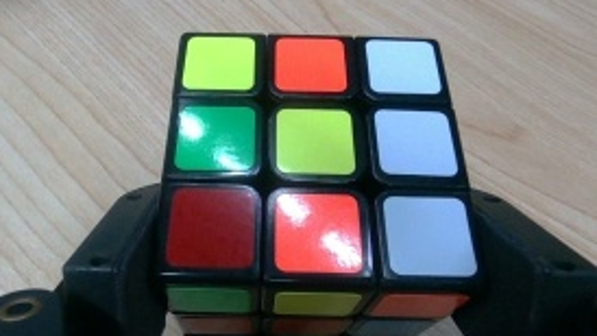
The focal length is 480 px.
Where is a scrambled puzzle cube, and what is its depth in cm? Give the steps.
Pixel: (319, 256)
Edge pixels: (164, 192), (467, 192)
Apparent span = 467 - 164 = 303 px
Actual span ≈ 4.7 cm
Depth = focal length * actual span / apparent span = 480 * 4.7 / 303 = 7.4 cm
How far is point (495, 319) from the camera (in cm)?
7.2
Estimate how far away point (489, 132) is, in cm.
15.8
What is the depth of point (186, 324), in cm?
8.8
